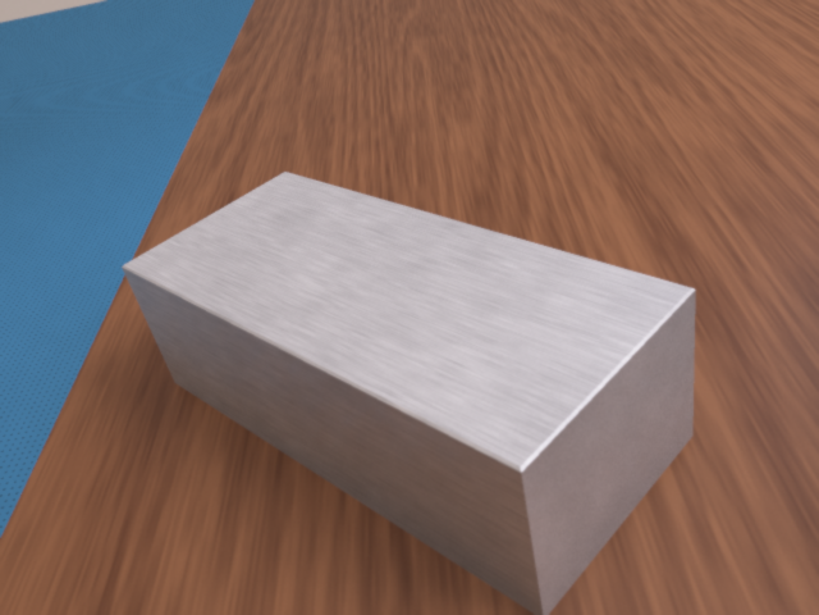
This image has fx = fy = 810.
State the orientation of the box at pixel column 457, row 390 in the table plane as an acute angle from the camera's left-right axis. 43°
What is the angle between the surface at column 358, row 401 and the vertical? 0°
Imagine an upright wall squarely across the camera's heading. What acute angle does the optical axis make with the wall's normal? 34°
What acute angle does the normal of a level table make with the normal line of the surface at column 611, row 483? 90°
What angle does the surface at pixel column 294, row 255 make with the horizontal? 0°
